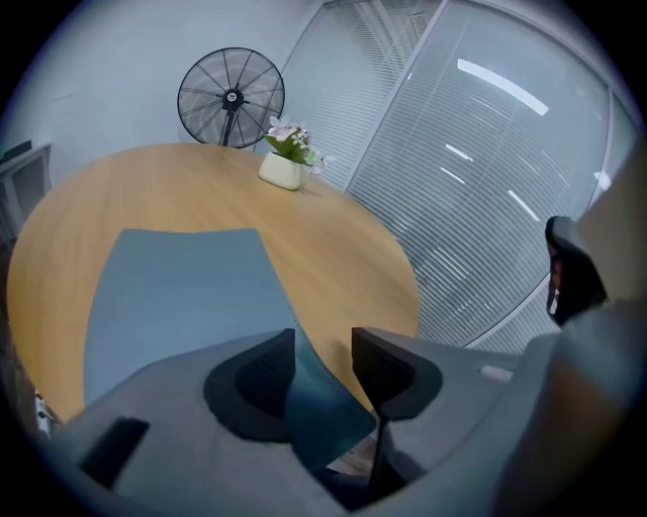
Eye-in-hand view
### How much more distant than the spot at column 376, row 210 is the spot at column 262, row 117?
roughly 123 mm

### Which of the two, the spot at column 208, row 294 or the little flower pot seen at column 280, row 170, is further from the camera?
the little flower pot seen at column 280, row 170

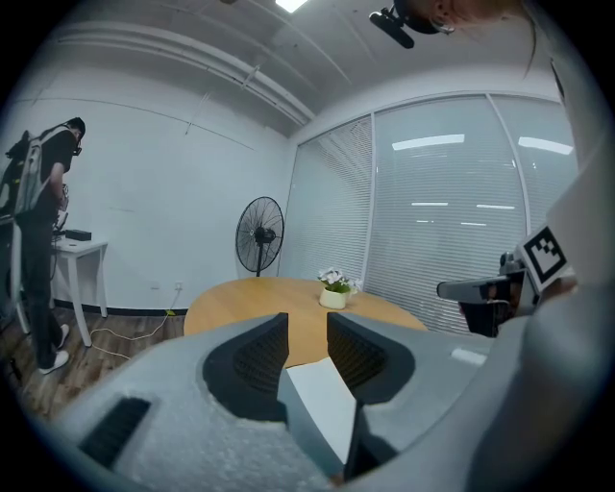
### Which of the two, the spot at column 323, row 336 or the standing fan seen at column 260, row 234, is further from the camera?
the standing fan seen at column 260, row 234

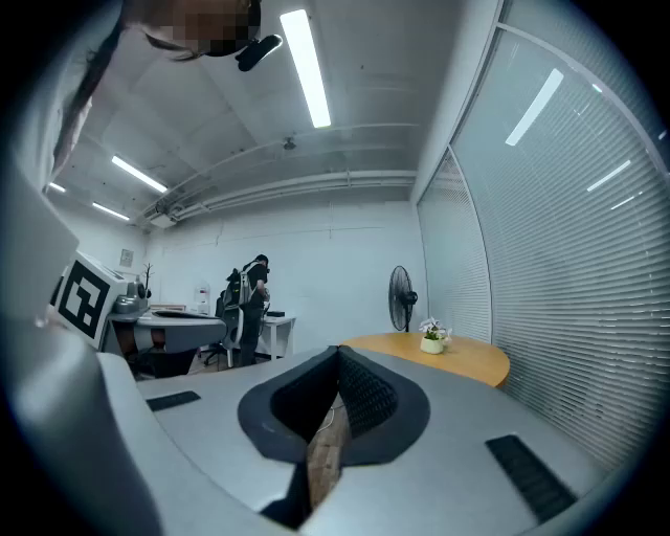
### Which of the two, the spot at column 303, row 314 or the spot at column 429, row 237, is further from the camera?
the spot at column 303, row 314

